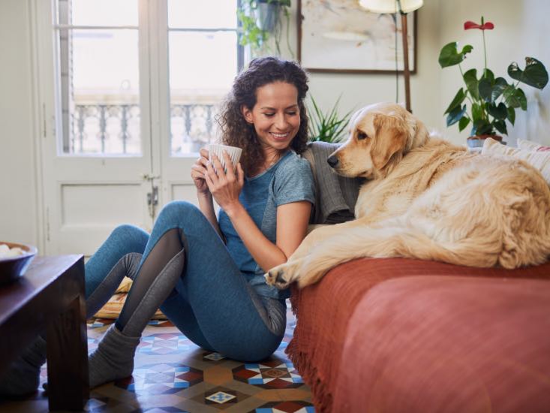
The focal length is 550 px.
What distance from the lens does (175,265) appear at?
1456 millimetres

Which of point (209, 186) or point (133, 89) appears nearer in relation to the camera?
point (209, 186)

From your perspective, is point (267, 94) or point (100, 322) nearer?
point (267, 94)

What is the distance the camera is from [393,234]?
1195 mm

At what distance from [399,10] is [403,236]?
218cm

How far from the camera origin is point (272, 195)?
159 centimetres

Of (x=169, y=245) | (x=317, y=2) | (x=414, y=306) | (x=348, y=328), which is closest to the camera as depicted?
(x=414, y=306)

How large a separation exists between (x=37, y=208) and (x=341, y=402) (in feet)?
10.3

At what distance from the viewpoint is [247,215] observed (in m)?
1.54

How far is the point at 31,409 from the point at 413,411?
1093 mm

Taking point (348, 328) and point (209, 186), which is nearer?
point (348, 328)

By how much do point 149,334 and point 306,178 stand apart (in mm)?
1017

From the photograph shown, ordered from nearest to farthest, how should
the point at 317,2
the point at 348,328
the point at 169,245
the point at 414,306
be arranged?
the point at 414,306 → the point at 348,328 → the point at 169,245 → the point at 317,2

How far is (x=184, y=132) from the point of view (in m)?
3.68

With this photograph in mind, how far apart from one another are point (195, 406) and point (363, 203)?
2.36ft

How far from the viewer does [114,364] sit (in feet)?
4.93

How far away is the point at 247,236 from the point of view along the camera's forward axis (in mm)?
1495

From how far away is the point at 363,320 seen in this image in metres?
0.85

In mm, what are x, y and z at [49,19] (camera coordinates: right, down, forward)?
(-1416, -1173, 3468)

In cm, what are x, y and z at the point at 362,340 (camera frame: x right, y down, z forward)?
(13, 20, 81)

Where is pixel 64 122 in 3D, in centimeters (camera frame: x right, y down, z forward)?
(-138, -55, 362)

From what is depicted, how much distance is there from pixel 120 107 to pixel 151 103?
0.24m

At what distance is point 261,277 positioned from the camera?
1.66 metres
